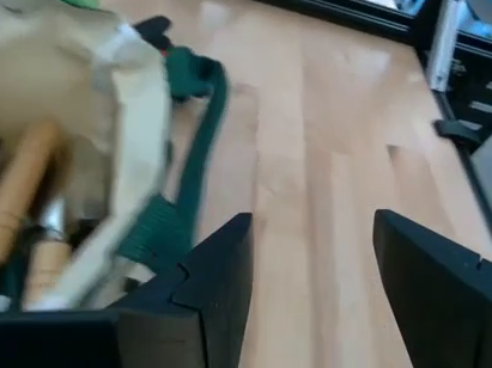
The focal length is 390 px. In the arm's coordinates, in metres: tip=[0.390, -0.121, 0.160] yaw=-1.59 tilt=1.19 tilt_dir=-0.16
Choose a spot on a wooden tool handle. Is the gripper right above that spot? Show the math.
Wooden tool handle: pixel (10, 202)
Where the gripper would land: below the picture
Gap right in the picture ≈ -0.116 m
Gap up in the picture ≈ 0.055 m
Picture right, in the arm's axes = (cos(yaw), sin(yaw)) = (cos(-1.59), sin(-1.59)) = (-0.019, -1.000)
Picture up, in the arm's axes = (-sin(yaw), cos(yaw)) = (1.000, -0.019)
Move = gap right × picture right + gap up × picture up = -0.116 × (-0.019, -1.000) + 0.055 × (1.000, -0.019) = (0.057, 0.115) m
Target = tip + move = (0.390, -0.121) + (0.057, 0.115) = (0.447, -0.006) m
Distance to move = √(0.057² + 0.115²) = 0.128 m
Lined up (within 0.02 m)? 0.128 ≥ 0.02, so no
